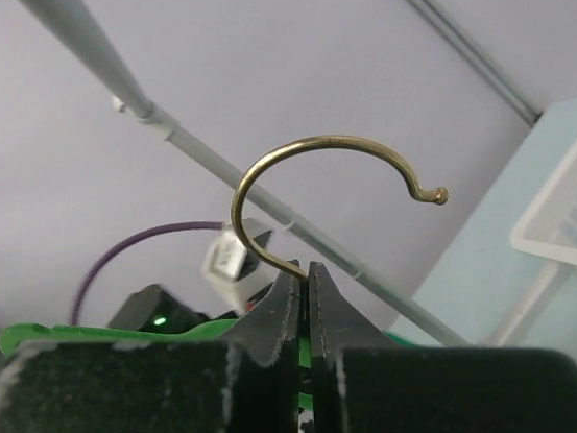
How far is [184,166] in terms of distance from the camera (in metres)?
0.793

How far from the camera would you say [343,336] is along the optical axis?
3.12 inches

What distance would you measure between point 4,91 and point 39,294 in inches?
14.32

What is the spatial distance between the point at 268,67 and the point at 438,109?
376 mm

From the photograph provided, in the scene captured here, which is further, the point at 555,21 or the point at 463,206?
the point at 463,206

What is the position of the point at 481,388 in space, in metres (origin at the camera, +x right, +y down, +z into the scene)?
(0.015, 0.014, 0.031)

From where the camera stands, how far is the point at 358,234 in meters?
0.847

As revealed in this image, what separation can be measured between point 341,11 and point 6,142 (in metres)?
0.673

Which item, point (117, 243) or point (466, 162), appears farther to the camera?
point (466, 162)

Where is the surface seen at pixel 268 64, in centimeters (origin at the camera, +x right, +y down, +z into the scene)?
(-3.8, -30.0, 81.0)

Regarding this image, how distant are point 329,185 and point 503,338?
16.99 inches

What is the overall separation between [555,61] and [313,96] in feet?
1.529

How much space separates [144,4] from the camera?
763 millimetres

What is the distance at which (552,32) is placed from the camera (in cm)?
69.8

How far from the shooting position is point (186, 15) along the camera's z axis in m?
0.779

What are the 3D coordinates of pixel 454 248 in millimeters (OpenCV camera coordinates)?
(333, 65, 798)

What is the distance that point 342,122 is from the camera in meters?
0.837

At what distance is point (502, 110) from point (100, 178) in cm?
86.4

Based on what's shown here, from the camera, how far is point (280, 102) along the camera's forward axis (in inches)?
32.15

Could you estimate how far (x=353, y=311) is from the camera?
94mm
